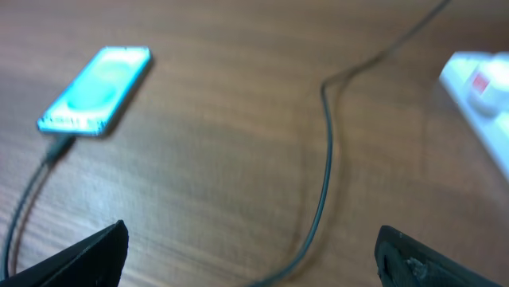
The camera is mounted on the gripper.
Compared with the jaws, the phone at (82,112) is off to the left.
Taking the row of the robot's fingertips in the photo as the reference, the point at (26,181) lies above it.
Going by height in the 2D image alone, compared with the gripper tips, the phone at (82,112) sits higher.
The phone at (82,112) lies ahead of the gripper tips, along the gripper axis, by 6.7 inches.
